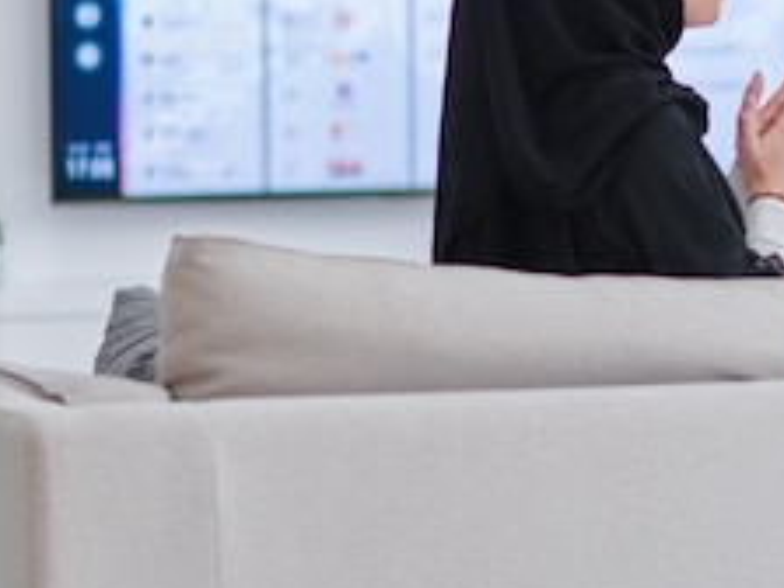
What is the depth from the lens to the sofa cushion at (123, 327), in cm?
387.5
